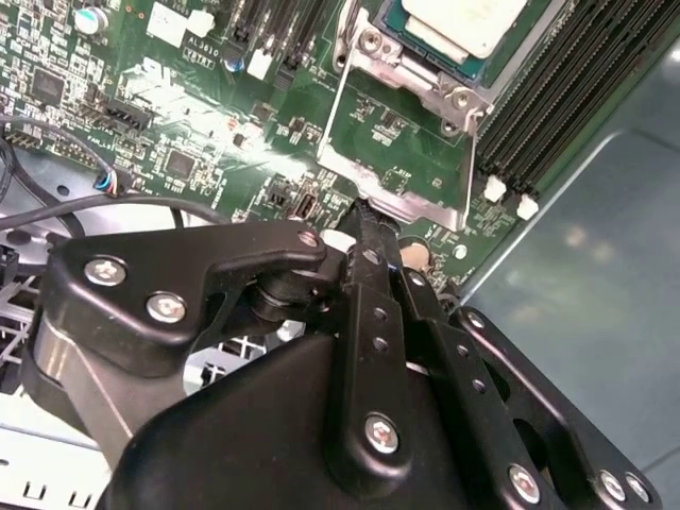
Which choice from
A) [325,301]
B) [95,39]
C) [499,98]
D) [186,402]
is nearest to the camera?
[186,402]

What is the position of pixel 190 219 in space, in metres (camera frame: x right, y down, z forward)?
(-0.077, -0.018, 0.221)

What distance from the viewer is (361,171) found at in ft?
0.638

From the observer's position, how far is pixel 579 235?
0.608 feet

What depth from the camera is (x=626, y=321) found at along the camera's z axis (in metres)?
0.222

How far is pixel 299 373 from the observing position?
0.074 m

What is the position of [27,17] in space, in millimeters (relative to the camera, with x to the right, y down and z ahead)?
(-118, -89, 158)

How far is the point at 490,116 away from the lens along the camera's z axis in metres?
0.188

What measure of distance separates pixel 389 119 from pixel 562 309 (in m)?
0.130

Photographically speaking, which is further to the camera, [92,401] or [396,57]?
[396,57]

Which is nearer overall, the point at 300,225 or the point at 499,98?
the point at 300,225

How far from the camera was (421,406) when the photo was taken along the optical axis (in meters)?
0.082

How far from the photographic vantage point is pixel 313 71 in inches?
6.86

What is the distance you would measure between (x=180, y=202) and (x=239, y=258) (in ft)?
0.385

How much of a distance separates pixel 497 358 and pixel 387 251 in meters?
0.049

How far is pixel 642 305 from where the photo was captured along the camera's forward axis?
0.213 m

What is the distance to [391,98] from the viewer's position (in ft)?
0.597

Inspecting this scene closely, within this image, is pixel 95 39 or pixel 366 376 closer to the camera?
pixel 366 376

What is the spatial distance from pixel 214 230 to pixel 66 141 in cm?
13.4

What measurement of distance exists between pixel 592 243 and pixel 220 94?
0.559 feet

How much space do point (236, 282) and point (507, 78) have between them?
0.494 feet

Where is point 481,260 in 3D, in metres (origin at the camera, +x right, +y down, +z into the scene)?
(0.079, 0.004, 0.232)

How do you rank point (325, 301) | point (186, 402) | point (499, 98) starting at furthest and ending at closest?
point (499, 98) → point (325, 301) → point (186, 402)
